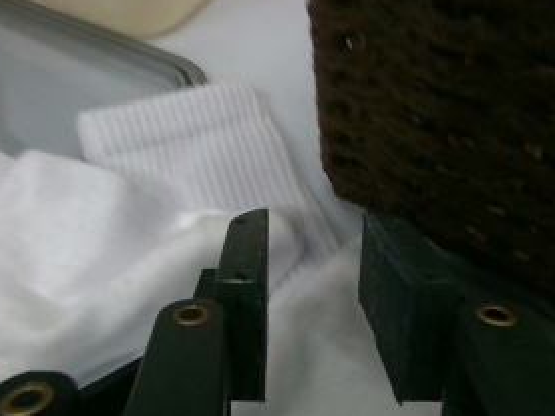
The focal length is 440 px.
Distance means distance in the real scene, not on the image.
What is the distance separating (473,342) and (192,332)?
41 millimetres

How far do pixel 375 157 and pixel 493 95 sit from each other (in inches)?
1.67

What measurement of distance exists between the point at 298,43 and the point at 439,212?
0.11 m

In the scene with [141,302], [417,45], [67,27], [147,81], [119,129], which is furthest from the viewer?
[67,27]

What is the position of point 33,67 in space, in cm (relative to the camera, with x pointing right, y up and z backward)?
(-11.8, 6.8, -21.0)

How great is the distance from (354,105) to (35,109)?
150 millimetres

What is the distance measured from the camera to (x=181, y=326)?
0.218 feet

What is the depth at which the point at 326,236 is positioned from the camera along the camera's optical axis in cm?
14.7

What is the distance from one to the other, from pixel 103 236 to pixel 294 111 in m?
0.09

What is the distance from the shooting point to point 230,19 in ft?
0.71

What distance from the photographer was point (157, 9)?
0.667 feet

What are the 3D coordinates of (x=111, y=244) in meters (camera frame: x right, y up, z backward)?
(-0.045, -0.010, -0.119)

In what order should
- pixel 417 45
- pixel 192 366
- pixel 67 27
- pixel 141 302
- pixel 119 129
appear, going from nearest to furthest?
pixel 192 366 → pixel 417 45 → pixel 141 302 → pixel 119 129 → pixel 67 27

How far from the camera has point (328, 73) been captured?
0.11 meters

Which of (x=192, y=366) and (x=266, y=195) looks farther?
(x=266, y=195)

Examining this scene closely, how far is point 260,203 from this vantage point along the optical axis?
6.15 inches

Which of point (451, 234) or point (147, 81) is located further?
point (147, 81)

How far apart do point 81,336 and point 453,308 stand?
0.273ft

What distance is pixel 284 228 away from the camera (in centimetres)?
14.6

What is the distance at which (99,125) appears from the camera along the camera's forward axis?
15.5 centimetres

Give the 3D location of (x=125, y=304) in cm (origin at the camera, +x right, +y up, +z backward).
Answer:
(-3.9, -2.5, -11.0)

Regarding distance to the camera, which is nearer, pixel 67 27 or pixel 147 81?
pixel 147 81

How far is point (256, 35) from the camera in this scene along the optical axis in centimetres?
20.8
